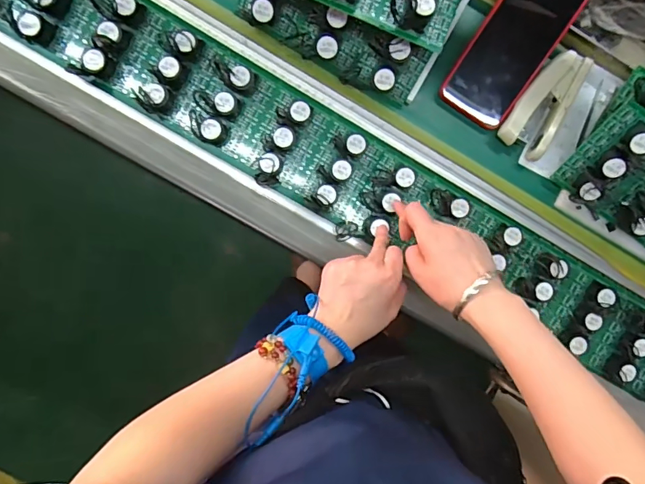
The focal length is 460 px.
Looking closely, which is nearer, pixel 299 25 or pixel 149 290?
pixel 299 25

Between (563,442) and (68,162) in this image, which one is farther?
(68,162)

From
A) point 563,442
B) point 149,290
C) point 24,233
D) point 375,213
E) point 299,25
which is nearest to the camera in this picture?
point 563,442

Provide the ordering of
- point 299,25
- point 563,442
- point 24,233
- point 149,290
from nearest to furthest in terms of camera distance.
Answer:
point 563,442, point 299,25, point 24,233, point 149,290

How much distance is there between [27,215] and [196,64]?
36.12 inches

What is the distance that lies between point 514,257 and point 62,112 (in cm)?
52.5

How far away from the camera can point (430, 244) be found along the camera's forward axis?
414 mm

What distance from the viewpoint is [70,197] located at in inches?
47.52

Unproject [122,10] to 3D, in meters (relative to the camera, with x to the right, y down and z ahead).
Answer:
(-0.199, -0.230, 0.459)

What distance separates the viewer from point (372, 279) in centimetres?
41.4

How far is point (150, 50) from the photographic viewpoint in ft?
1.613

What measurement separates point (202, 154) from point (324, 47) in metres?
0.172

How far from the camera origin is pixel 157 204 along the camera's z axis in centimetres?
133.1

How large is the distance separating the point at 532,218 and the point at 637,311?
0.579 feet

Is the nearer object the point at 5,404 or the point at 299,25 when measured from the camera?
the point at 299,25

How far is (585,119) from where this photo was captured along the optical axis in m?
0.511

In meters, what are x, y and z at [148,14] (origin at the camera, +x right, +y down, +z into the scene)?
(-0.183, -0.241, 0.487)

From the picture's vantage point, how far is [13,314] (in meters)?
1.235

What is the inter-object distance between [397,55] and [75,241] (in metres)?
1.072

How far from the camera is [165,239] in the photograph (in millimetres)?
1353

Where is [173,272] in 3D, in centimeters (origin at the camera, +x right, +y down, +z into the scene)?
(-44.2, 9.1, 137.5)

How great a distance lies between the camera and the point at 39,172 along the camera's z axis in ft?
3.834

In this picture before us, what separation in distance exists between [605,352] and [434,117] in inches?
13.88
